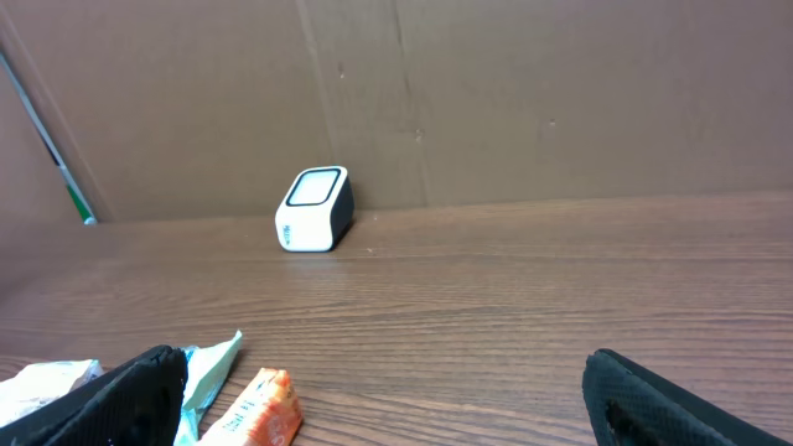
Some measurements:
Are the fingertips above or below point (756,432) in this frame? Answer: above
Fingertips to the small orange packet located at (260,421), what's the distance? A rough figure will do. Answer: 22 centimeters
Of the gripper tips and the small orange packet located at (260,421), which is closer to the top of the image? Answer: the gripper tips
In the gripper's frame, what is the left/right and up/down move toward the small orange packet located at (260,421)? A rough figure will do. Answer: 9 centimeters to the left / 16 centimeters down
